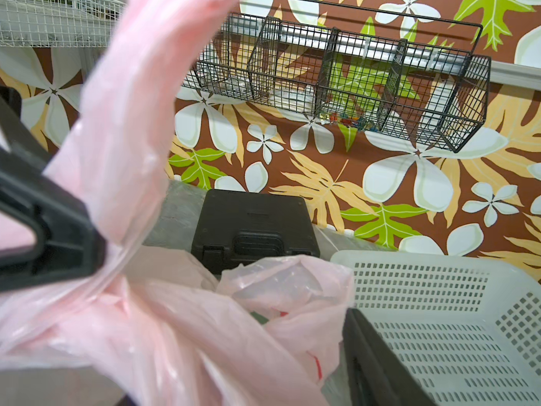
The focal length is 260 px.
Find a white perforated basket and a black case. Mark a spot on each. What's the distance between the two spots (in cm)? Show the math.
White perforated basket: pixel (489, 342), depth ≈ 42.9 cm
Black case: pixel (251, 227), depth ≈ 49.8 cm
Offset across the image ≈ 43.5 cm
Depth offset = 49.8 - 42.9 = 6.9 cm
Total distance = sqrt(offset across the image^2 + depth offset^2) = sqrt(43.5^2 + 6.9^2) = 44.0 cm
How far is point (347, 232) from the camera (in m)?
0.661
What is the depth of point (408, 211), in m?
0.596
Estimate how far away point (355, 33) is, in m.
0.474
